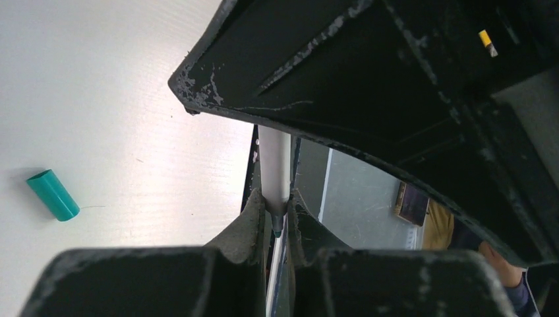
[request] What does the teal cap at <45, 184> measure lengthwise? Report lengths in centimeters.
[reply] 3.1
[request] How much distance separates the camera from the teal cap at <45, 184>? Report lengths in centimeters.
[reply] 16.0
